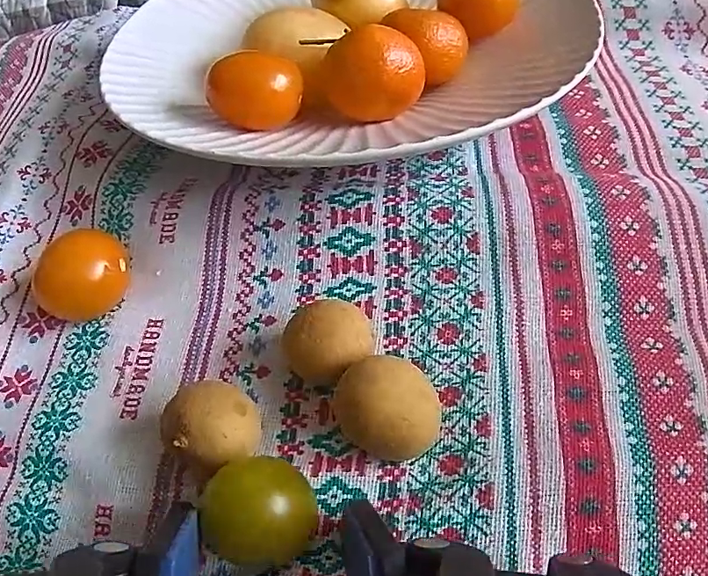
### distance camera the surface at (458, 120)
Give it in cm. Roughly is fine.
The camera sees the surface at (458, 120) at a depth of 21 cm.

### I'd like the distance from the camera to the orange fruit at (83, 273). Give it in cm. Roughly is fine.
The distance between the lens and the orange fruit at (83, 273) is 21 cm.

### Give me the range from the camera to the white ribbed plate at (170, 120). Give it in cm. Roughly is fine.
The white ribbed plate at (170, 120) is at a depth of 23 cm.

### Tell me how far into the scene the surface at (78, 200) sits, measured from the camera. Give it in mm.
In camera coordinates, the surface at (78, 200) has a depth of 255 mm.

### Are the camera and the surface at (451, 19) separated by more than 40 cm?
no

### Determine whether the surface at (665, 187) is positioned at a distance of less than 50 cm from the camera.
yes

